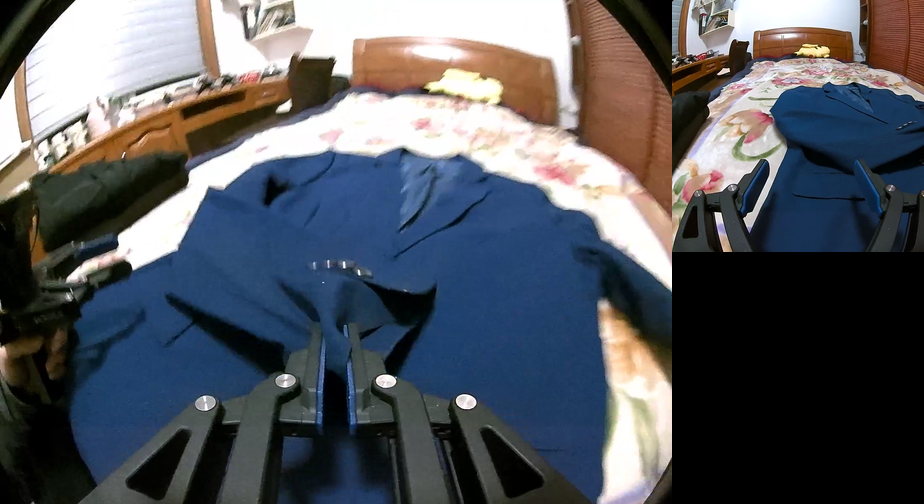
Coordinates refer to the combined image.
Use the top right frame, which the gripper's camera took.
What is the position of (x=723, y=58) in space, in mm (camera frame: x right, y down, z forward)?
(-997, -866, 1355)

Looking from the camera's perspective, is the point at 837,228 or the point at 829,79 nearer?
the point at 837,228

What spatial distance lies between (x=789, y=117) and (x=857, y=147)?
0.454 feet

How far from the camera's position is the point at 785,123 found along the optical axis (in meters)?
0.240

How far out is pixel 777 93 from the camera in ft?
1.523

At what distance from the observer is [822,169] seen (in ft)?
0.555

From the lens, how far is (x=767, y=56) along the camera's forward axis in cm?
141.0

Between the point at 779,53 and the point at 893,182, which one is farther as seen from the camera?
the point at 779,53

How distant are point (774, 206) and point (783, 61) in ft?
4.496

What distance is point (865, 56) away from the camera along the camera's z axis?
1385 millimetres

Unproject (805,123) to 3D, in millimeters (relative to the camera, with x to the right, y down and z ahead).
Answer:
(14, -6, 238)

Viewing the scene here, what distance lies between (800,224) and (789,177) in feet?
0.205

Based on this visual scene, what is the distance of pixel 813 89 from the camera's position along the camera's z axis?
46.0 centimetres

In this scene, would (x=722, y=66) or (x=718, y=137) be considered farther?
(x=722, y=66)

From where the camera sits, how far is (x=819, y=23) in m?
1.370

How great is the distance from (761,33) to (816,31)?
0.730 metres

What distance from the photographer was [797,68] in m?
1.008

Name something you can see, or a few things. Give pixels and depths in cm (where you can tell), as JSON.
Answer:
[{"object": "wooden headboard", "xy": [801, 39], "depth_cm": 143.0}, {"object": "flowered bedspread", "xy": [733, 137], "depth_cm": 25.2}, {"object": "dark blue suit jacket", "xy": [836, 133], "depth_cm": 21.1}, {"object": "slatted wardrobe", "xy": [921, 48]}, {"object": "wooden desk", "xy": [676, 77]}, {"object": "yellow plush toy", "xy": [812, 52], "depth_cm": 135.0}]
